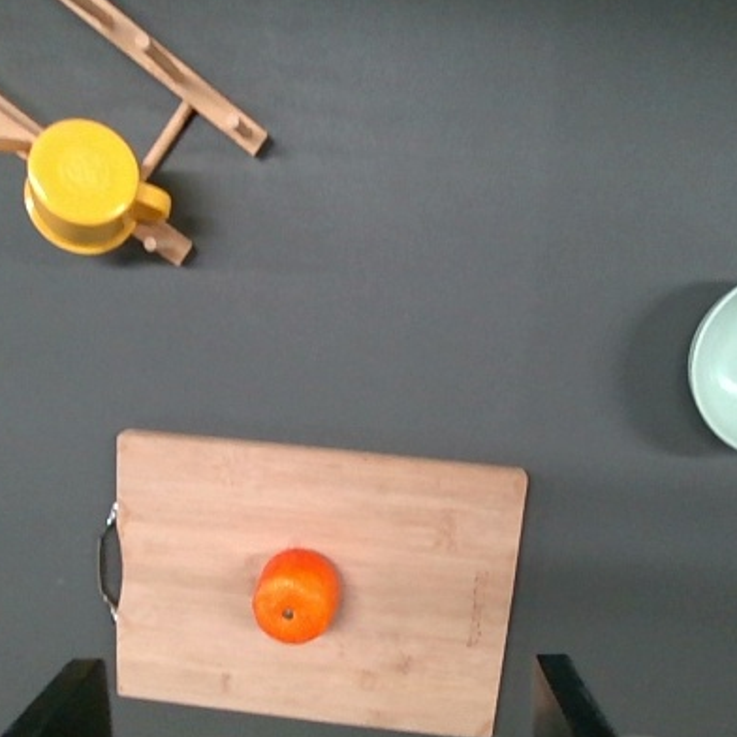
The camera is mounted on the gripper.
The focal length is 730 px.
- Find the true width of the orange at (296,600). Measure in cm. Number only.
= 6.3
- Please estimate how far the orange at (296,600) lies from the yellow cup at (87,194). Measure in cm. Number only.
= 31.5
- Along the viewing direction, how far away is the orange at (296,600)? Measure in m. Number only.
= 0.545
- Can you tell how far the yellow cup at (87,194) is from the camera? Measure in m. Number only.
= 0.458
